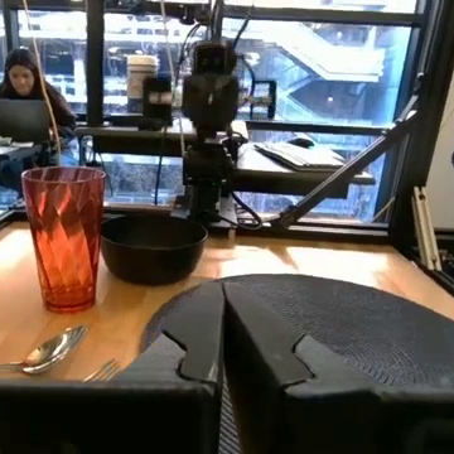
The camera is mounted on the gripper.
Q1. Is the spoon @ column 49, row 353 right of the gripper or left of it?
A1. Left

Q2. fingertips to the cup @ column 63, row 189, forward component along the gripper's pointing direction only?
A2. 12.8 inches

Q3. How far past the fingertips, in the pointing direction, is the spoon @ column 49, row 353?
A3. 8.8 inches

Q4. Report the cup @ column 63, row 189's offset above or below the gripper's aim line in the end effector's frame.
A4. 2.0 inches down

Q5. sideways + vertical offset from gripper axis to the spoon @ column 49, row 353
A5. 5.1 inches to the left and 7.2 inches down

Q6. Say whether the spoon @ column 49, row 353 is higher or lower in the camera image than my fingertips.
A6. Lower

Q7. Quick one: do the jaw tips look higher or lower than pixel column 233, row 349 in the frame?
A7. Higher

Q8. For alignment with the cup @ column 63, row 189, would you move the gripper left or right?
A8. Left

